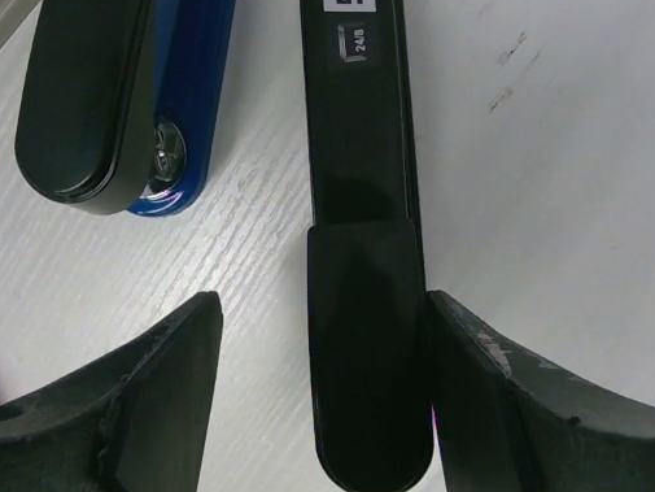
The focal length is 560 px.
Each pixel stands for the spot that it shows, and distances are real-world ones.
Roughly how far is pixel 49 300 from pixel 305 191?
103 millimetres

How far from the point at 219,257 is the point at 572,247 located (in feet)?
0.386

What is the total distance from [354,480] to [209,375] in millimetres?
41

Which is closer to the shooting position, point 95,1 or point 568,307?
point 95,1

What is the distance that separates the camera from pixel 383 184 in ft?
0.431

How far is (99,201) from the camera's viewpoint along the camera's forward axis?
0.144 meters

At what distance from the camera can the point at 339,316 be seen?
0.124 m

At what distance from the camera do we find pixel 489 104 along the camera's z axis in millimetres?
178

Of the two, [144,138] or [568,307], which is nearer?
[144,138]

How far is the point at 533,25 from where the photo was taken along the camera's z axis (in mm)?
173

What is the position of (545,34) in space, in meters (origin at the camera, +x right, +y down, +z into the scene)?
(0.068, -0.066, 0.173)

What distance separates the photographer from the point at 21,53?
0.633ft

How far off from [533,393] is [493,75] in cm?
12.4

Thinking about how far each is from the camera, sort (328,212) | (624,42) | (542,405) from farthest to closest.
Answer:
1. (624,42)
2. (328,212)
3. (542,405)

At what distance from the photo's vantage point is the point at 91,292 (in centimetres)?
20.2

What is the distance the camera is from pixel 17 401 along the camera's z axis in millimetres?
81

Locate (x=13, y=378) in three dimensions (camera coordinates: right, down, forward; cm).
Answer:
(-11.8, 5.0, 21.0)

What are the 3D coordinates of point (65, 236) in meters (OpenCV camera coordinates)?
(-0.094, -0.003, 0.200)

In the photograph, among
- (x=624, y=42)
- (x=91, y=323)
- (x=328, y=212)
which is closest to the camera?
(x=328, y=212)

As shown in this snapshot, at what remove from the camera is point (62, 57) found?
0.136 meters

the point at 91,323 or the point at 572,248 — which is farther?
the point at 91,323

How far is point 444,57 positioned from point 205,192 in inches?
3.58

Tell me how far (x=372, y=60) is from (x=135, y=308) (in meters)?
0.123
